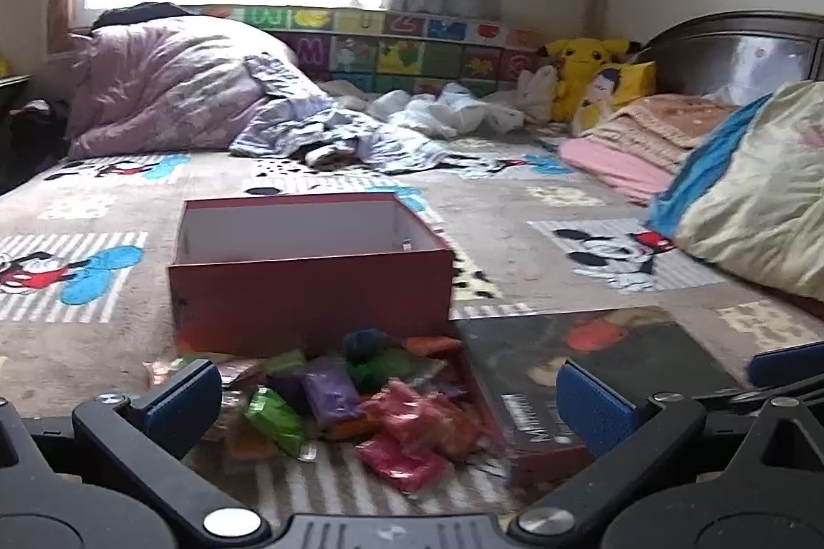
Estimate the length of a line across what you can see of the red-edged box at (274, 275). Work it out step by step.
True size ≈ 26.5 cm
Edges: (169, 279), (452, 269)
Apparent size = √((452 - 169)² + (279 - 269)²) = 283 px
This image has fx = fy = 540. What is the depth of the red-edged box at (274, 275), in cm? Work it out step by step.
Distance from the camera = focal length · true size / apparent size = 540 · 26.5 / 283 = 50.6 cm
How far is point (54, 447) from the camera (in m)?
0.08
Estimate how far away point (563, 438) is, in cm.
37.7
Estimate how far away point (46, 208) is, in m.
0.86
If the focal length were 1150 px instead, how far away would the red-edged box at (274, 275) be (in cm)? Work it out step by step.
Distance from the camera = focal length · true size / apparent size = 1150 · 26.5 / 283 = 107.7 cm
